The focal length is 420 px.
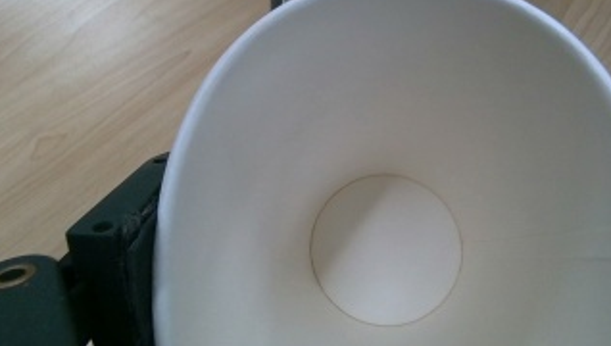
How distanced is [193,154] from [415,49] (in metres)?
0.051

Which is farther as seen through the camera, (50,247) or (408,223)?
(50,247)

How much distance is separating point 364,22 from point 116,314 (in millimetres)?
69

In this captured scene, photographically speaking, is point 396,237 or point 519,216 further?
point 396,237

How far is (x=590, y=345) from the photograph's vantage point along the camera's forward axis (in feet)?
0.236

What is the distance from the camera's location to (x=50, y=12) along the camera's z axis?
0.288 meters

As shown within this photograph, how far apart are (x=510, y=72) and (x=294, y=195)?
0.066 meters

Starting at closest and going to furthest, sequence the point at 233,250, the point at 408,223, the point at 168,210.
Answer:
the point at 168,210
the point at 233,250
the point at 408,223

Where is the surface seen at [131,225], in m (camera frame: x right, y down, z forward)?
(-0.027, 0.008, 0.068)

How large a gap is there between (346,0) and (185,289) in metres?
0.061

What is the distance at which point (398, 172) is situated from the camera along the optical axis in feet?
0.456

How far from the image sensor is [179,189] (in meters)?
0.073

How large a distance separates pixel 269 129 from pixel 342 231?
6.8cm

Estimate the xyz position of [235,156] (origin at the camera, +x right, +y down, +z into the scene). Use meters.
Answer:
(-0.014, -0.003, 0.087)

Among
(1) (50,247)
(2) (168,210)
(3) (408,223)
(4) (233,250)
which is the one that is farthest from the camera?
(1) (50,247)

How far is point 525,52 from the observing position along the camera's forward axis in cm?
7.8

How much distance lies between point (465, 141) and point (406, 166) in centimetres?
3.1

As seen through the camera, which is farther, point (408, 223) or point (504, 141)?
point (408, 223)

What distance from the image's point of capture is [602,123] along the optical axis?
2.84 inches

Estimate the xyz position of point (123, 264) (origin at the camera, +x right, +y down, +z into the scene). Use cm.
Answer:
(-2.8, 1.4, 6.6)

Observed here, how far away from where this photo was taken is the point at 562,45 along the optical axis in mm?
72

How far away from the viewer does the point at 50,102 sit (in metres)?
0.255

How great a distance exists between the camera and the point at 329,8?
3.13 inches
